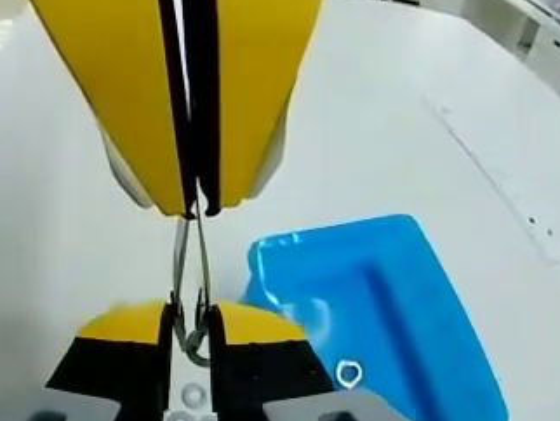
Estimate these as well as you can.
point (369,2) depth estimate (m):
0.78
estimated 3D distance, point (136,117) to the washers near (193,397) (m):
0.19
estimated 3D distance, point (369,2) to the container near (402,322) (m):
0.79
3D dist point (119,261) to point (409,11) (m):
0.92
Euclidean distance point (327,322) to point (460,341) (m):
0.09
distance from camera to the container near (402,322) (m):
0.25
